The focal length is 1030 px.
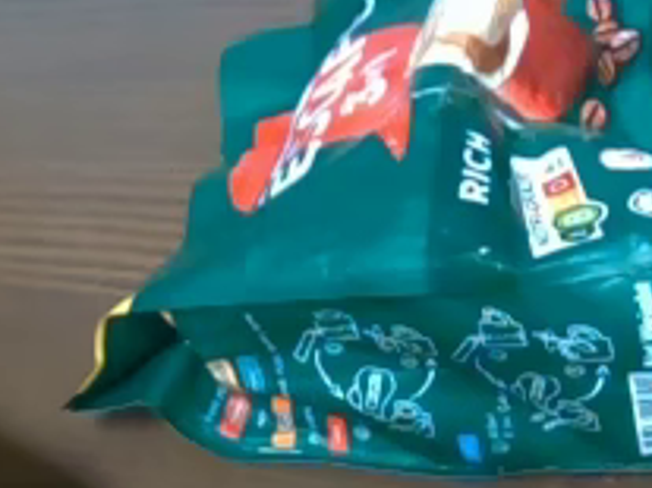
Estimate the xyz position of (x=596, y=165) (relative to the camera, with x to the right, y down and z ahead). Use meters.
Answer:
(0.068, -0.019, 0.258)

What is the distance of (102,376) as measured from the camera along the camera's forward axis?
0.944 feet

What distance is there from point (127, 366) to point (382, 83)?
0.11 m

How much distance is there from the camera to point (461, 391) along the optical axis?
0.26 metres

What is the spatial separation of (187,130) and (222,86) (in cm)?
3.7

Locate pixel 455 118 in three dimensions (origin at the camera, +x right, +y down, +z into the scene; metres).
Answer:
(0.033, -0.031, 0.261)

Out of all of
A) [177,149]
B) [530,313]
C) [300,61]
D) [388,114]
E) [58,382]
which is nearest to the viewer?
[530,313]

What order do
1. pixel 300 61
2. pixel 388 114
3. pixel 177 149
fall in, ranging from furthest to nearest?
pixel 177 149 > pixel 300 61 > pixel 388 114

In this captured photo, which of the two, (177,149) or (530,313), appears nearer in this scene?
(530,313)

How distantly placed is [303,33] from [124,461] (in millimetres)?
188

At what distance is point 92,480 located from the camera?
0.979ft

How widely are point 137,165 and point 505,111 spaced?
19.2cm

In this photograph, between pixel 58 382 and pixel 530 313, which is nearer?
pixel 530 313

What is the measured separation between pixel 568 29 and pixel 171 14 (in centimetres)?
27.1

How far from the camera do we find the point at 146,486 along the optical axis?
293mm

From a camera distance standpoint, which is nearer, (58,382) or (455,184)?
(455,184)

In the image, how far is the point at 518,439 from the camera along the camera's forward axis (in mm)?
263

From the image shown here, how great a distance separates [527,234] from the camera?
0.24 metres

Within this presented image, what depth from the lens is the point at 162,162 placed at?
42.3cm

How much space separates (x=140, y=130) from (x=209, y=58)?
0.199ft

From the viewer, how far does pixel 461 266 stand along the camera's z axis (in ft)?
0.77

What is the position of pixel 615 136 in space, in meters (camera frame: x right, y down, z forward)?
(0.080, -0.029, 0.282)

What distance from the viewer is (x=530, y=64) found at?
0.29m
